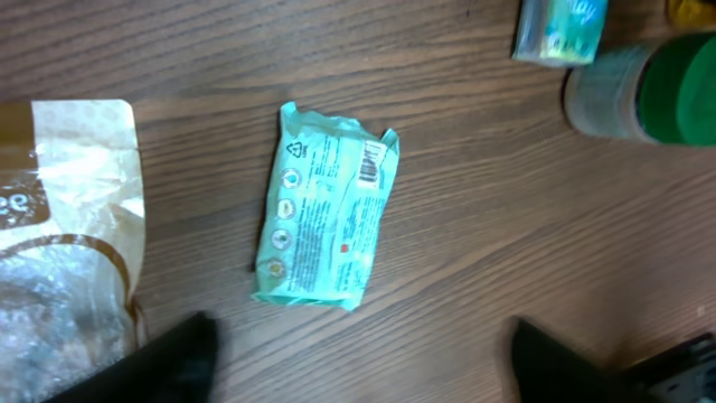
What's the depth of the spot at x=94, y=83 in this frame? Answer in a sentence. Answer: The distance between the lens and the spot at x=94, y=83 is 0.195 m.
How far away does the spot at x=636, y=202 sit from the point where this was shot? Answer in a sentence. Answer: The camera sees the spot at x=636, y=202 at a depth of 0.330 m.
At what distance from the camera does the spot at x=662, y=172 appear? Answer in a sentence. Answer: The camera sees the spot at x=662, y=172 at a depth of 0.329 m.
Where along the depth axis is the spot at x=535, y=184, counting from the camera? Answer in a sentence. Answer: The range from the camera to the spot at x=535, y=184 is 0.294 m.
How far does the camera sit from the spot at x=388, y=377? Answer in a sentence. Answer: The picture puts the spot at x=388, y=377 at a depth of 0.308 m.
Which one is farther, camera-wise: the spot at x=685, y=314 or the spot at x=102, y=142? Answer in a sentence. Answer: Comparing the spot at x=102, y=142 and the spot at x=685, y=314, the more distant object is the spot at x=685, y=314.
Report the point-to-point distance between the spot at x=94, y=83 and the spot at x=102, y=142. Answer in a sentence. Answer: distance from the spot at x=94, y=83 to the spot at x=102, y=142 is roughly 0.032 m
How much distance lies between the spot at x=535, y=184 and the spot at x=636, y=202, point to point? Answer in a sentence. Answer: The straight-line distance between the spot at x=535, y=184 and the spot at x=636, y=202 is 0.118 m.
